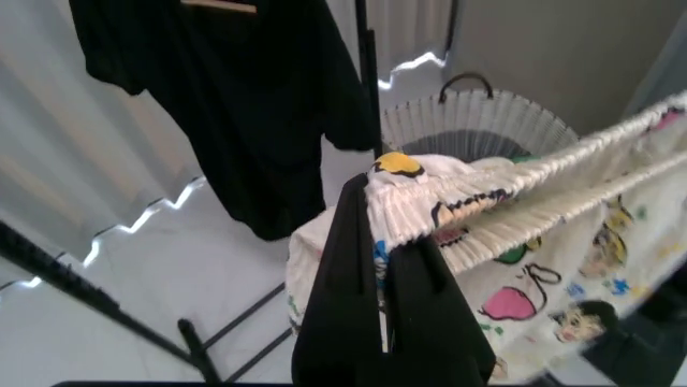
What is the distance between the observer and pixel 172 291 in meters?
1.22

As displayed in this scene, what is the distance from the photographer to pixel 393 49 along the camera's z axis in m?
1.27

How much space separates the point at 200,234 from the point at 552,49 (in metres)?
1.56

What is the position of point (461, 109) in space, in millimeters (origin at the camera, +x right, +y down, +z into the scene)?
(357, -260, 1033)

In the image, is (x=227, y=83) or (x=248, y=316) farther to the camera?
(x=248, y=316)

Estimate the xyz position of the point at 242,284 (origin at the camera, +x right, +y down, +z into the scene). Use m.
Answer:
(-0.345, 0.307, 1.230)

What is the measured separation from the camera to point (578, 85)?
54.41 inches

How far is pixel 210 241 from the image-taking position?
4.316 ft

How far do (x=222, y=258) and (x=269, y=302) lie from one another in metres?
0.26

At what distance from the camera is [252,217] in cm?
87.3

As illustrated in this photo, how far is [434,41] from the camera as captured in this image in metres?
1.38

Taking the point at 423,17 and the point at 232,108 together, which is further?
the point at 423,17

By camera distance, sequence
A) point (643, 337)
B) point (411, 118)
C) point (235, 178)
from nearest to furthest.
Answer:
point (643, 337) → point (235, 178) → point (411, 118)

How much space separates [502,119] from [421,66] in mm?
523

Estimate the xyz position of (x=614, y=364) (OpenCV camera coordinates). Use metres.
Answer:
(0.407, 0.249, 0.515)

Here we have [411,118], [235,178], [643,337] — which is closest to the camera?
[643,337]

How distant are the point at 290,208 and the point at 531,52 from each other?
4.173 ft

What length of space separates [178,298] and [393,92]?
1.11m

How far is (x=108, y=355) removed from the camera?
3.621ft

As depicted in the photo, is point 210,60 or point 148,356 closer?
point 210,60

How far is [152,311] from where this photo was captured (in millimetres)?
1190

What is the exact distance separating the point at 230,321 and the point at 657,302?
107.3cm

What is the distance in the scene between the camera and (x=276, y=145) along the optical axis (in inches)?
26.86
